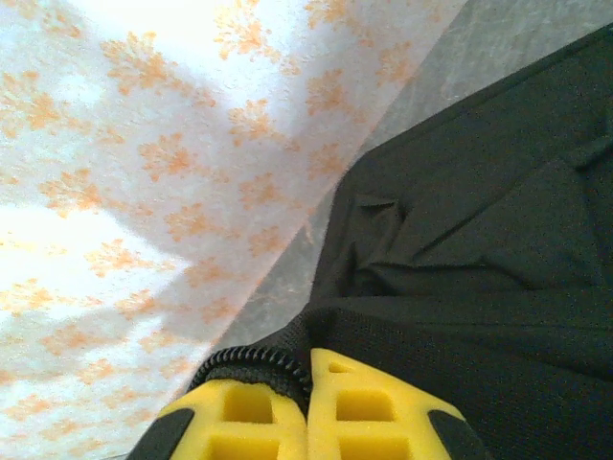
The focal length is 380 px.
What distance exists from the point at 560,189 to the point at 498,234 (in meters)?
0.054

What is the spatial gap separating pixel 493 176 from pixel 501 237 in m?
0.054

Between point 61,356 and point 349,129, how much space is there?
0.475 meters

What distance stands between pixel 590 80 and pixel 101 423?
798 millimetres

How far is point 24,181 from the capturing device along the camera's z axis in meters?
0.330

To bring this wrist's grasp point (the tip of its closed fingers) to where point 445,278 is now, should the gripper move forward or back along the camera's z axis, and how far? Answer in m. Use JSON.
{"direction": "forward", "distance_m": 0.198}

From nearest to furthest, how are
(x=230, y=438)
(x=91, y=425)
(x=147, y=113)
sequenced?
(x=230, y=438)
(x=147, y=113)
(x=91, y=425)

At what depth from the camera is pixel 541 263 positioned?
10.30 inches

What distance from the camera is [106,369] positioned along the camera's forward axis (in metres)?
0.545

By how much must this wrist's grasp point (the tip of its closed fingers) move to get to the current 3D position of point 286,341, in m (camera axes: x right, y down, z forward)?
(-0.005, -0.010, -0.012)

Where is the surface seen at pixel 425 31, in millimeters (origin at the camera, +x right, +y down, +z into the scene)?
(136, -231, 439)

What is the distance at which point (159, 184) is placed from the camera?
1.302 feet

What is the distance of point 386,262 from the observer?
1.019ft

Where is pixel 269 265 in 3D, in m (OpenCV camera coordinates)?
(-0.062, 0.059, 0.570)

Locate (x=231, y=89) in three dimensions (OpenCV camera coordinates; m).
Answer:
(-0.078, -0.136, 0.370)

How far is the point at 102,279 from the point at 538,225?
0.450 m

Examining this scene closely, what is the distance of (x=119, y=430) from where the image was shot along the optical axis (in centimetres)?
66.7

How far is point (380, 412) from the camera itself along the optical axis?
0.072 metres

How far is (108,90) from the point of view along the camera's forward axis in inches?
12.48

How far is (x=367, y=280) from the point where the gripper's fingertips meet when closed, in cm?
22.7

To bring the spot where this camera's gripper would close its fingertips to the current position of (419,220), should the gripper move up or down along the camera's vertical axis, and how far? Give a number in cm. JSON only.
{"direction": "up", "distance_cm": 4.0}

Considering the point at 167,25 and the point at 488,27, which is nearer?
the point at 167,25

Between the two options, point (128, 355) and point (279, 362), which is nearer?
point (279, 362)

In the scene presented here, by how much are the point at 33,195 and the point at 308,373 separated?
0.373 meters

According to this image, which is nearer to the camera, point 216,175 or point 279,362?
point 279,362

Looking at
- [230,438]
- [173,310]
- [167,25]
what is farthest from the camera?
[173,310]

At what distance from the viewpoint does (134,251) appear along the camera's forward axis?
1.432ft
